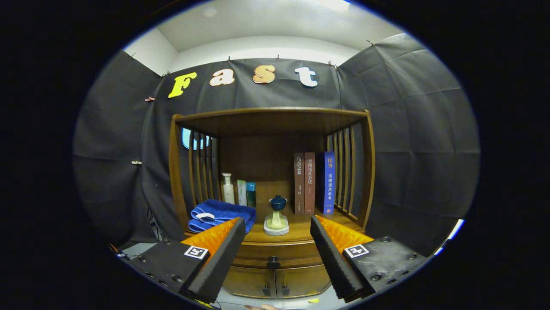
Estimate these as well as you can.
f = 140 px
Work out how far the white bottle at (228, 188) is from the camera's viewpoint. Tell me briefly.
Answer: 54.0 centimeters, roughly.
In the actual world, the stand at (277, 215) is how far from the folded blue towel at (221, 214)? Tell me briefly.
Answer: 17.2 centimeters
The spot at pixel (258, 108) or the folded blue towel at (221, 214): which one is nearer the camera? Tell me briefly.
Answer: It's the spot at pixel (258, 108).
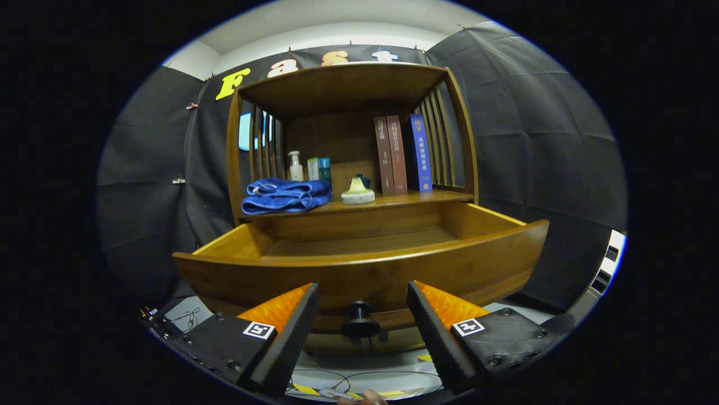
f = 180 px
Work out how far the ornament at (358, 192) is from the camera's viewpoint. Tell me briefly.
Answer: 38.2 centimeters, roughly.
In the actual world, the spot at pixel (269, 314) is how far from the towel at (285, 195)? Tell me briefly.
Answer: 30.5 centimeters
The drawer at (359, 264) or the towel at (285, 195): which one is nearer the camera? Tell me briefly.
Answer: It's the drawer.
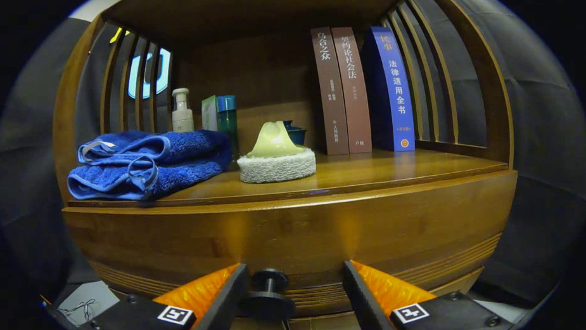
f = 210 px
Work out how far the green handle at (275, 141) is from the camera's viewpoint. Tell me briefly.
Answer: 17.9 centimeters, roughly.
In the actual world, the green handle at (275, 141) is how far from the spot at pixel (182, 282)? Tell me briefly.
Answer: 16.1 centimeters
The spot at pixel (439, 148) or the spot at pixel (205, 106): which one is nearer the camera? Tell me briefly.
Answer: It's the spot at pixel (439, 148).
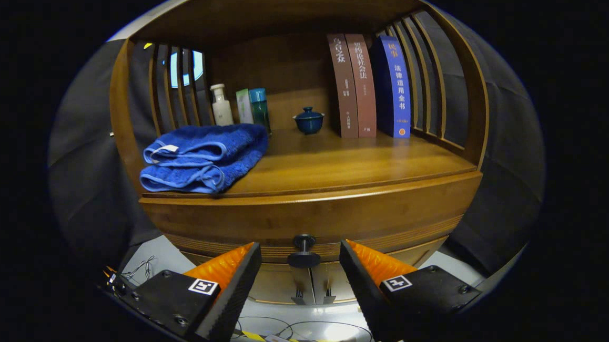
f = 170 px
Work out how far the spot at pixel (377, 133) is from the camera's viewpoint. Tell me briefly.
Answer: 35.7 centimeters, roughly.
In the actual world, the spot at pixel (355, 195) is how far from the spot at pixel (442, 193)? Tell me briefly.
Answer: 11.6 centimeters
The spot at pixel (342, 121) or the spot at pixel (396, 229): which one is nearer the camera? Tell me briefly.
Answer: It's the spot at pixel (396, 229).
